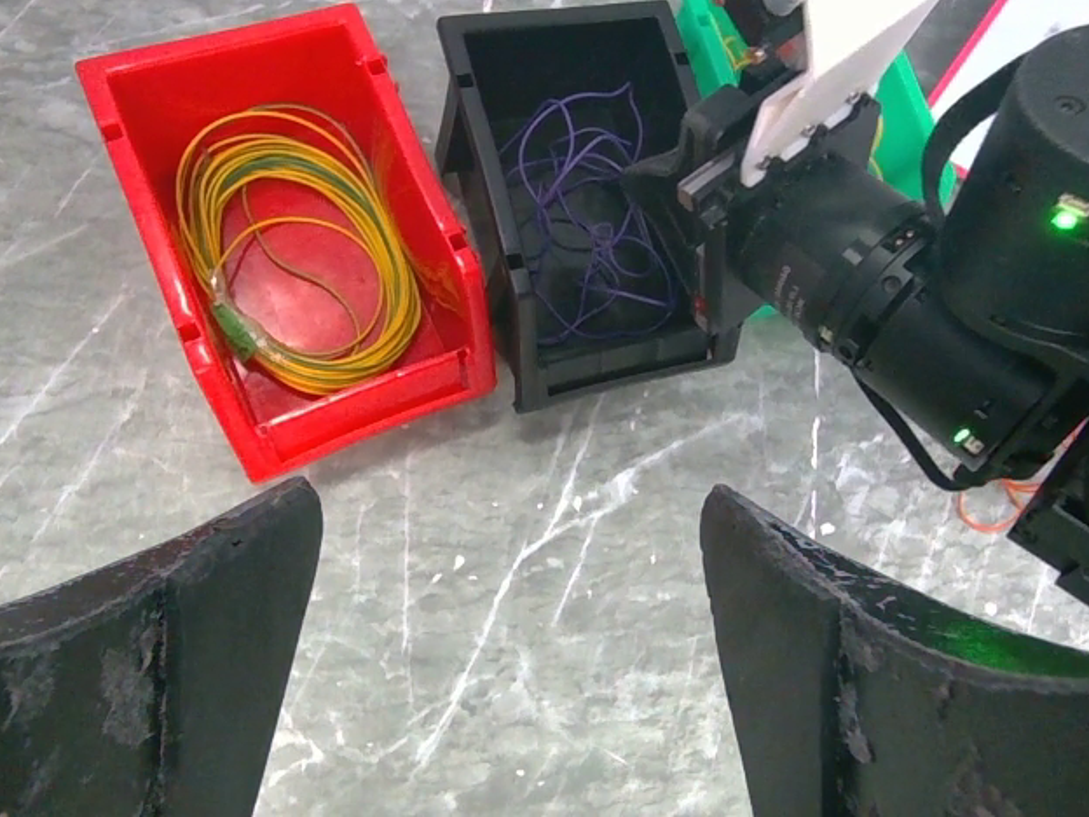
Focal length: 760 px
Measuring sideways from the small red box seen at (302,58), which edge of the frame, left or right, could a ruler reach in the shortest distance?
left
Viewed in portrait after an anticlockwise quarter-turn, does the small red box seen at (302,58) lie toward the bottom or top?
bottom
